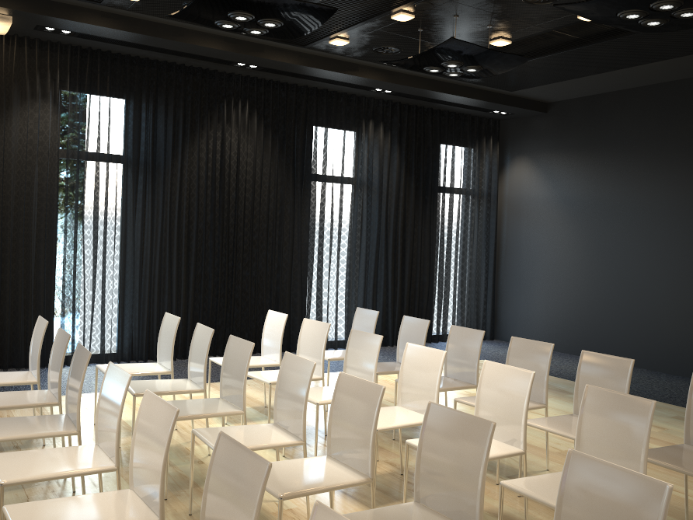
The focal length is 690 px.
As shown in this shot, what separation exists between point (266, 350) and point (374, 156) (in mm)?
4351

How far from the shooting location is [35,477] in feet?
9.53

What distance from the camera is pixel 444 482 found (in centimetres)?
273

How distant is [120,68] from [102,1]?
4.02ft

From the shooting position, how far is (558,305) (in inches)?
399

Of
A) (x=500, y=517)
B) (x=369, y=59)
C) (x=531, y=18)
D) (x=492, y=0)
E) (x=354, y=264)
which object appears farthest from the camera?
(x=354, y=264)

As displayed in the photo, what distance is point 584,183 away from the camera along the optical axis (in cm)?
978

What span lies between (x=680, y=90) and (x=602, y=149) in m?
1.26

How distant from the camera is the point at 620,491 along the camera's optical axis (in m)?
2.11

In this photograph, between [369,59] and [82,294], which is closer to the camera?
[82,294]

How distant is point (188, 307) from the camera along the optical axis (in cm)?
812

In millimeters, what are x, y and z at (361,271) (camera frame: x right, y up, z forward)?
(209, -161, 9551)

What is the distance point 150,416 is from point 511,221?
8906 millimetres

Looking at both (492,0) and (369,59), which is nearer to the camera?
(492,0)

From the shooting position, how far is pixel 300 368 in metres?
3.76

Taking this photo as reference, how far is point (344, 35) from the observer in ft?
23.8

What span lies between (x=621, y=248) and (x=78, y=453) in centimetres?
788

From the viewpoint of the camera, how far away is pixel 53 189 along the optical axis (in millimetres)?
7208

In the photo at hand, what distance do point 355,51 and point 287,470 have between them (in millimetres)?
5817

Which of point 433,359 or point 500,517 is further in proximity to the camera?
point 433,359

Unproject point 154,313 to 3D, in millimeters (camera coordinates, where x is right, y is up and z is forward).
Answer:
(-2203, -616, 7886)

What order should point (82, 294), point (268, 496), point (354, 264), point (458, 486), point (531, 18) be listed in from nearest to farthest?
point (458, 486) < point (268, 496) < point (531, 18) < point (82, 294) < point (354, 264)

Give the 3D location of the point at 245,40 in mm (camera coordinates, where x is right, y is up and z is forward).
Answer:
(-1120, 2429, 7557)
